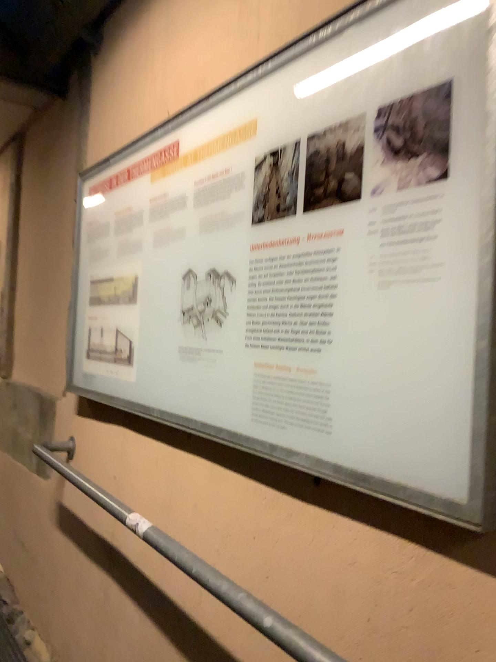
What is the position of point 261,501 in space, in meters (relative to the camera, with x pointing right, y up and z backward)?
(0.03, -0.40, -1.23)

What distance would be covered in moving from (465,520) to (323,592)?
37 centimetres

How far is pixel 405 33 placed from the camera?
36.9 inches

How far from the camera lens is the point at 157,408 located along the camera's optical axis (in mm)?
1648

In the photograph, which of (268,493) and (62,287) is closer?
(268,493)

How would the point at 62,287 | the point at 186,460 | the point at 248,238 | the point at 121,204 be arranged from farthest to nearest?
the point at 62,287, the point at 121,204, the point at 186,460, the point at 248,238

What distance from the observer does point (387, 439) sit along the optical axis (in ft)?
3.02

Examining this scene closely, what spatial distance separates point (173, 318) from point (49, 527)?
1.53 metres

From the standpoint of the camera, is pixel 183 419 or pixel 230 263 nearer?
pixel 230 263

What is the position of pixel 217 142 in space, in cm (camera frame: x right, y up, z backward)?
(-8, 49, -147)

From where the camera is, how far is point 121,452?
1.90 metres

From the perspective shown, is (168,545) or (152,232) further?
(152,232)

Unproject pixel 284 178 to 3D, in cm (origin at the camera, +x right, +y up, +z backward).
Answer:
(8, 32, -121)

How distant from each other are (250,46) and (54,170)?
1963 mm

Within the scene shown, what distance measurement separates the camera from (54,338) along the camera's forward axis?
2.93 m

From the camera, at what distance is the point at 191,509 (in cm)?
149

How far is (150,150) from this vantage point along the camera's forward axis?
1.79 meters

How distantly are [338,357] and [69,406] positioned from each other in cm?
181

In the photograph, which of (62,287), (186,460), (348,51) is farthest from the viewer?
(62,287)

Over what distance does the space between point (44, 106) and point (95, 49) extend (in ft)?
2.53

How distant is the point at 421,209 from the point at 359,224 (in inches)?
5.3

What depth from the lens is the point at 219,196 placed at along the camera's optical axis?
142 cm

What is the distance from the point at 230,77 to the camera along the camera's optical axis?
1.54 metres
